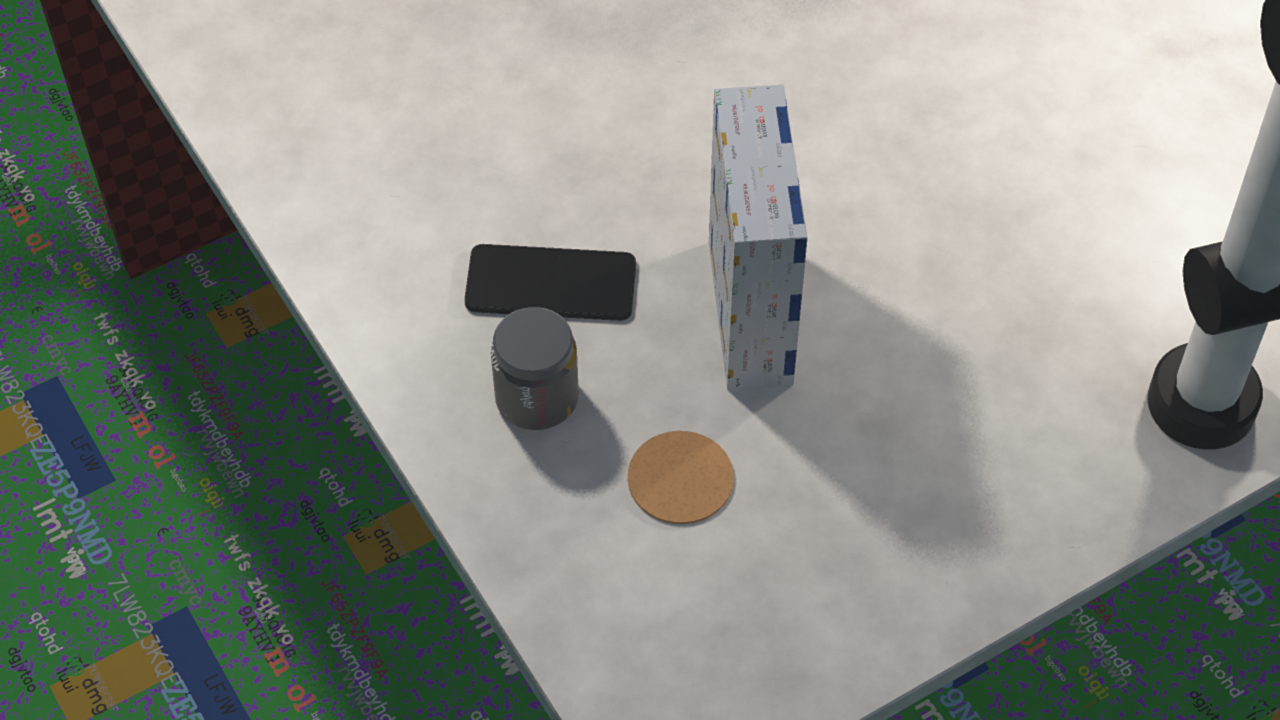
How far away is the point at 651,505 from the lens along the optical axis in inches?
80.99

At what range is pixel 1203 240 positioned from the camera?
87.37 inches

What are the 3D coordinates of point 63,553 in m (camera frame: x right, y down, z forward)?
(-0.709, 0.238, 2.892)

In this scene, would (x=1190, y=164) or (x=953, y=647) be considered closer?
(x=953, y=647)

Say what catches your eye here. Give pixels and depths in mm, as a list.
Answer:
- box (756,236): 1944 mm
- coaster (680,477): 2073 mm

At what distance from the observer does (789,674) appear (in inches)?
77.61

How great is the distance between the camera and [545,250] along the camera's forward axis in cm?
220.4

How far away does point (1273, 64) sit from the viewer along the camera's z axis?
1.720 metres

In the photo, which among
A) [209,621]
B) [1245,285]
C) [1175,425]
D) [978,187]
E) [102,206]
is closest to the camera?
[1245,285]

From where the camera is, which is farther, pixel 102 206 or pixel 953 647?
pixel 102 206

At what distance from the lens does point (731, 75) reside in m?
2.333

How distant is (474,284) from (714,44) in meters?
0.377

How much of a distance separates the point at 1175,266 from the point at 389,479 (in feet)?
3.711

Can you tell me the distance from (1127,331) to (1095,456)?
0.463 ft

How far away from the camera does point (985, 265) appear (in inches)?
86.76

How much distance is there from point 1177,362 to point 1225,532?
865 mm

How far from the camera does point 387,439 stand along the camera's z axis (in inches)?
82.67

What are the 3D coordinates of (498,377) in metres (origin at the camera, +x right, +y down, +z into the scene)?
(-0.124, 0.015, 2.055)
